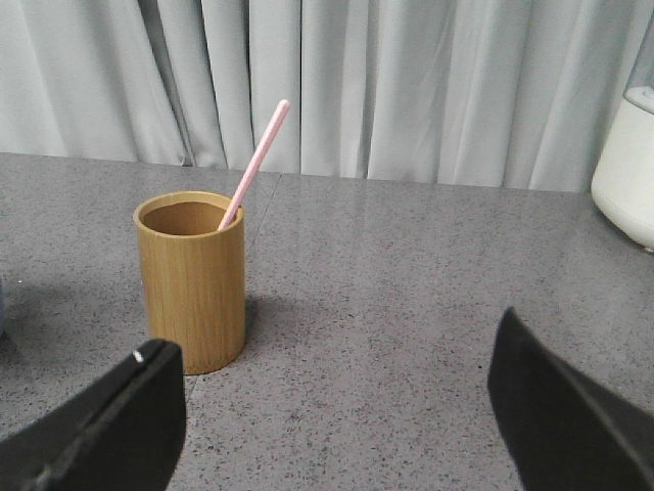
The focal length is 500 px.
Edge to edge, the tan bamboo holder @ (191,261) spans 0.078 meters.
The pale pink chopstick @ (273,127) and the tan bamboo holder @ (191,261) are 0.113 meters apart.
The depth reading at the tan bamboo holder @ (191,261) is 0.367 meters.
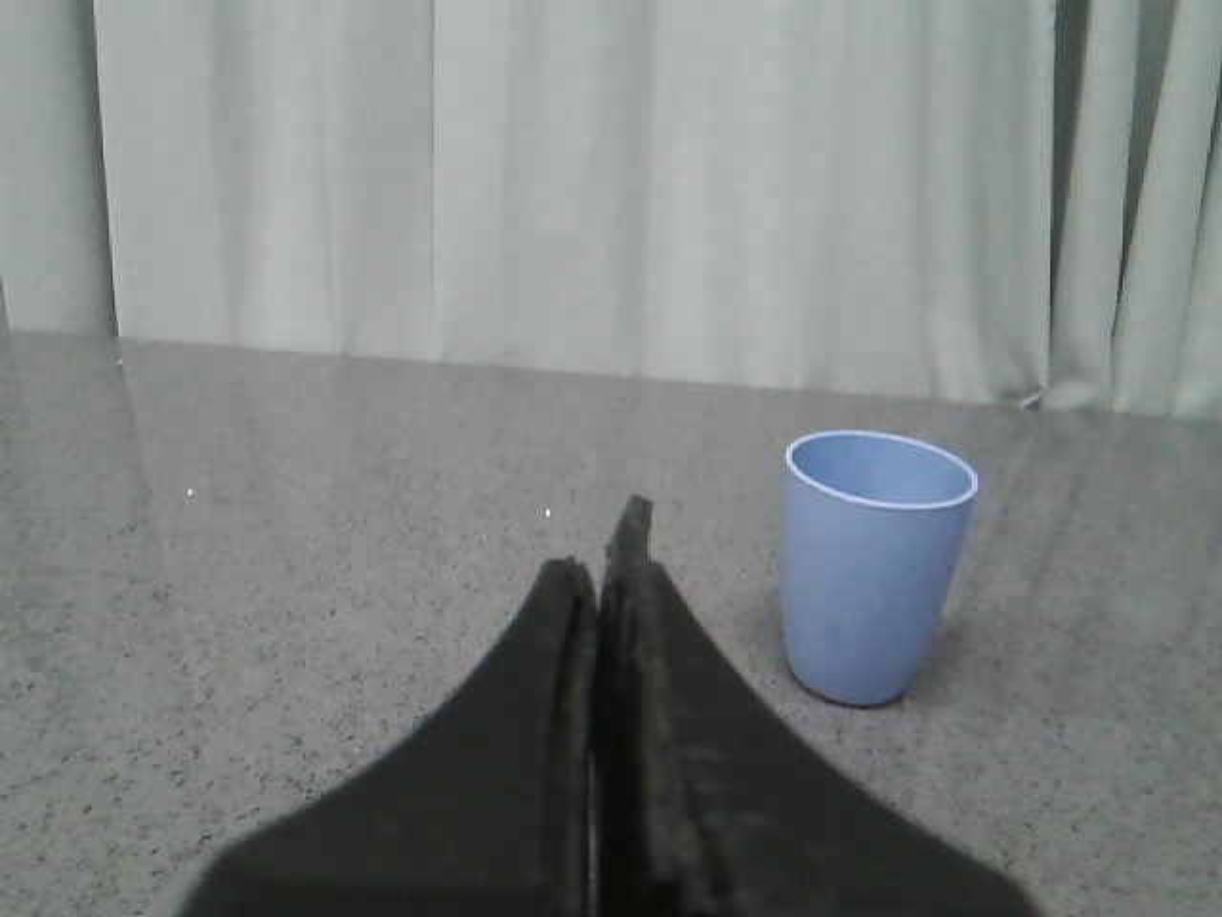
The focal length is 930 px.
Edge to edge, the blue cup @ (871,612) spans 0.069 meters.
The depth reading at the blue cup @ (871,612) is 0.383 meters.
